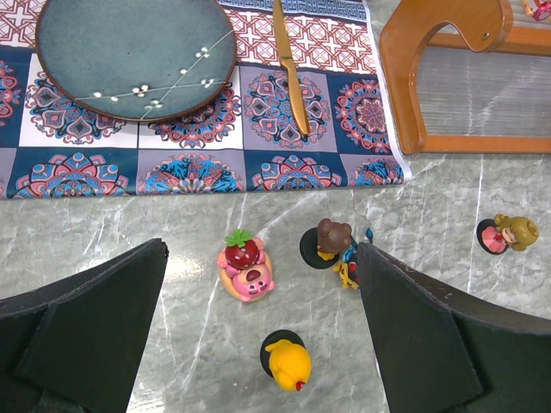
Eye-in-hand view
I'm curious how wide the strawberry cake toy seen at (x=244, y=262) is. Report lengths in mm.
Probably around 52 millimetres.
